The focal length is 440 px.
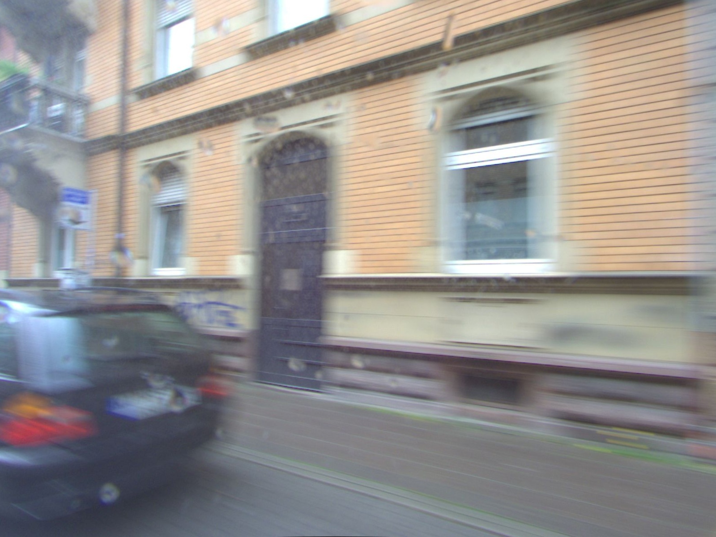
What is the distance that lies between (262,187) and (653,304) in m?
5.27

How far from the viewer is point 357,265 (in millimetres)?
5731

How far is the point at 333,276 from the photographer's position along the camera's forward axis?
5730 mm

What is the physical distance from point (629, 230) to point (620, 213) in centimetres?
17

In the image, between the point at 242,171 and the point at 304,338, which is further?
the point at 242,171

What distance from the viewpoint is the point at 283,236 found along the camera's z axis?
6513 millimetres

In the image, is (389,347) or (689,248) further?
(389,347)

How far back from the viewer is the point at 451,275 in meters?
5.19

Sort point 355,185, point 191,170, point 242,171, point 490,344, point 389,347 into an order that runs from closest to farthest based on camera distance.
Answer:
point 490,344
point 389,347
point 355,185
point 242,171
point 191,170

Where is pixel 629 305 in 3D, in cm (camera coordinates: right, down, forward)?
(255, 34, 431)

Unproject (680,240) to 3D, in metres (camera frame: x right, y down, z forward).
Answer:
(2.91, -0.24, 4.17)

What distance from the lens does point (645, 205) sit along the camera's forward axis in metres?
4.31

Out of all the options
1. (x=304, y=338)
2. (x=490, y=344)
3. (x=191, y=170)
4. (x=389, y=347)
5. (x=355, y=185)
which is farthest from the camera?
(x=191, y=170)

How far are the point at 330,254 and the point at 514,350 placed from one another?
252cm

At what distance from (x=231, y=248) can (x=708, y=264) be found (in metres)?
5.78

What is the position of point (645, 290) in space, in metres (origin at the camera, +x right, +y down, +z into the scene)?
(2.63, 0.19, 4.22)

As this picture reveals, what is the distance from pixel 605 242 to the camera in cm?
445

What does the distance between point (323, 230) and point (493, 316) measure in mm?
2601

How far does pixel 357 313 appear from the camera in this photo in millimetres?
5694

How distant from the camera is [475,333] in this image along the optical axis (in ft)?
16.4

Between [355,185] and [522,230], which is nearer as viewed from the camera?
[522,230]

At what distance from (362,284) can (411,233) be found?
34.3 inches

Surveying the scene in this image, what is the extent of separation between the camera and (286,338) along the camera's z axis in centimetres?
644
